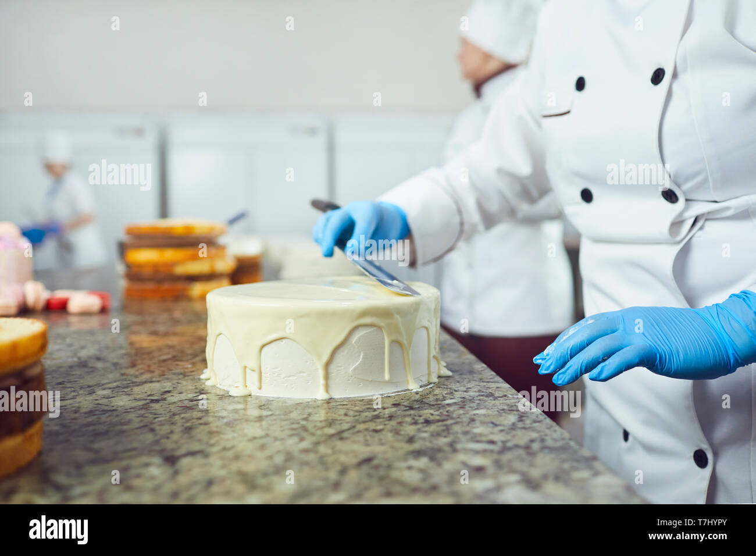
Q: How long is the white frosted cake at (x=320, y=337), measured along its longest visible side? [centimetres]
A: around 21.6 cm
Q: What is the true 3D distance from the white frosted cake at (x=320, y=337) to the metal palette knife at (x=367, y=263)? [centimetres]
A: around 18.2 cm
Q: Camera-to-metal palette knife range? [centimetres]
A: around 91.4 cm
